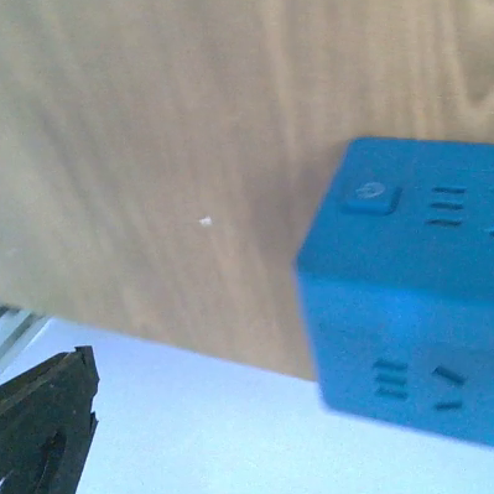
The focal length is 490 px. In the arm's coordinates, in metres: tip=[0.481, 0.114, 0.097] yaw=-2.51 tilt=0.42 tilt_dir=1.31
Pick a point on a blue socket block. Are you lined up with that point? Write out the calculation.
Blue socket block: pixel (435, 268)
Where the gripper would land: (346, 306)
Gap right in the picture ≈ 0.017 m
Gap up in the picture ≈ 0.010 m
Picture right, in the arm's axes = (cos(yaw), sin(yaw)) = (cos(-2.51), sin(-2.51)) = (-0.807, -0.590)
Picture up, in the arm's axes = (-sin(yaw), cos(yaw)) = (0.590, -0.807)
Move = gap right × picture right + gap up × picture up = 0.017 × (-0.807, -0.590) + 0.010 × (0.590, -0.807) = (-0.008, -0.018) m
New position = tip + move = (0.481, 0.114) + (-0.008, -0.018) = (0.473, 0.096) m
Length of the move = √((-0.008)² + (-0.018)²) = 0.01970 m
Lined up (within 0.02 m)? 0.01970 < 0.02, so yes
